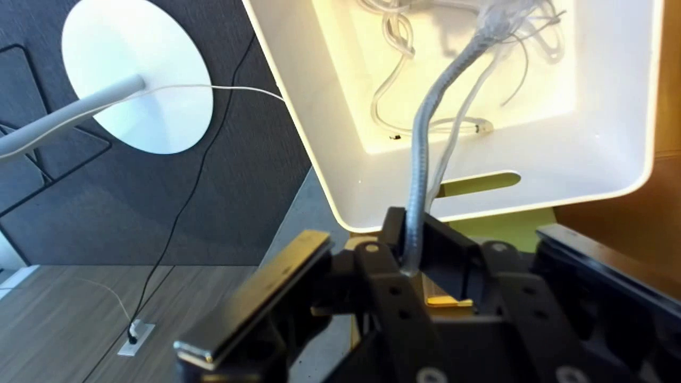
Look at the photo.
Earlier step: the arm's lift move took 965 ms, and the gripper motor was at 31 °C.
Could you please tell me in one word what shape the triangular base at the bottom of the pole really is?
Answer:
Round
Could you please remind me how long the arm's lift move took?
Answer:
The arm's lift move took 965 ms.
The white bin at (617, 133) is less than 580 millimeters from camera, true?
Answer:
Yes
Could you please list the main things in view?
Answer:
Bin, cables, gripper, round base with pole, floor outlet
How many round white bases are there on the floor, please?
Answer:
There is one round white base on the floor.
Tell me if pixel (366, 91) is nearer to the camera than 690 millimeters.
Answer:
Yes
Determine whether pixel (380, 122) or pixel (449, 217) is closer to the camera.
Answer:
Pixel (449, 217)
